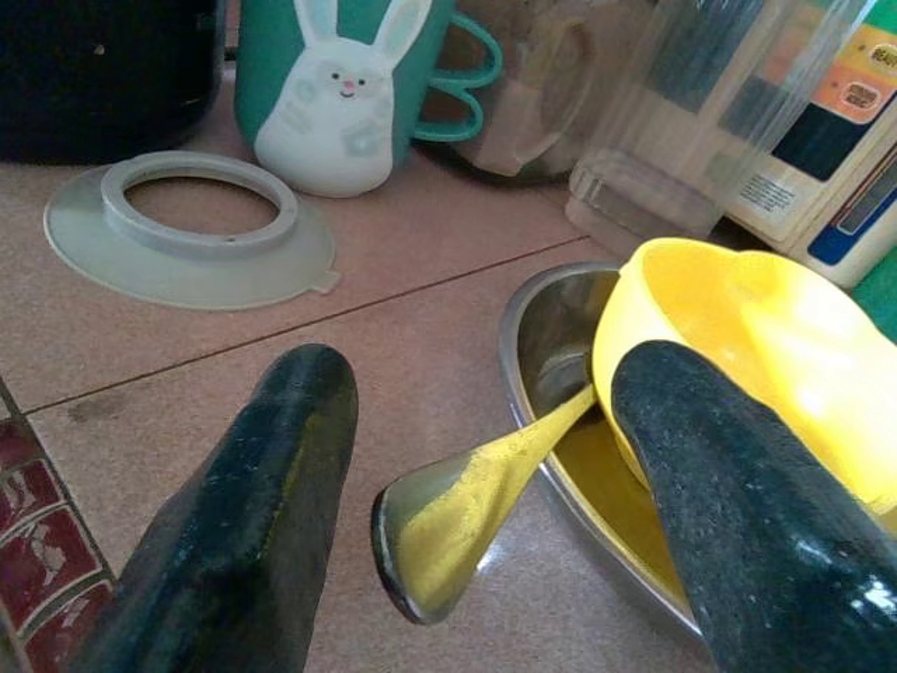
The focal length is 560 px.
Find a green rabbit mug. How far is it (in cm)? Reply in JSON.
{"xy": [334, 76], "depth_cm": 21.1}
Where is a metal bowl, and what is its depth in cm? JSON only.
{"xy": [550, 321], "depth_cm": 20.4}
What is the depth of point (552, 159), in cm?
32.5
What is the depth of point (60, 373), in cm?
14.7
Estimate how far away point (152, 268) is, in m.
0.182
